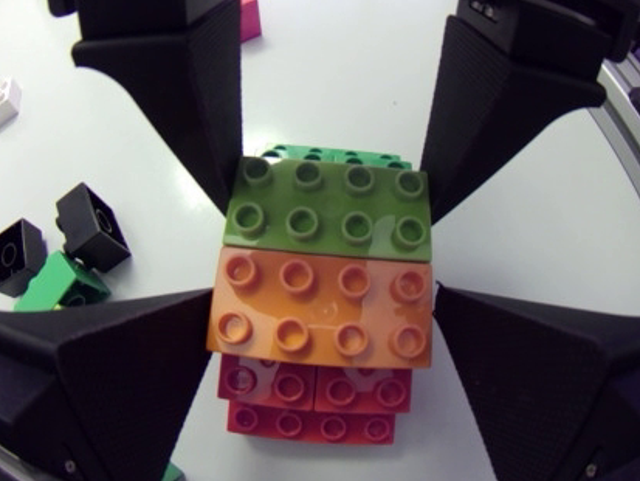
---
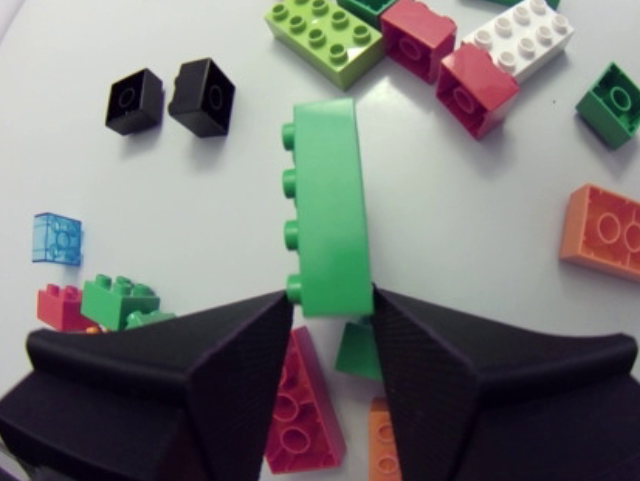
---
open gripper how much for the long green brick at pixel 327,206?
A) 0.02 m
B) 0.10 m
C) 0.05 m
A)
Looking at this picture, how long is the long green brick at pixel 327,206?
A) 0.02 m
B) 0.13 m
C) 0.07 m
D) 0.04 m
C)
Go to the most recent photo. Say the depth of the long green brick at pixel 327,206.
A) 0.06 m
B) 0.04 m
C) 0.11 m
C)
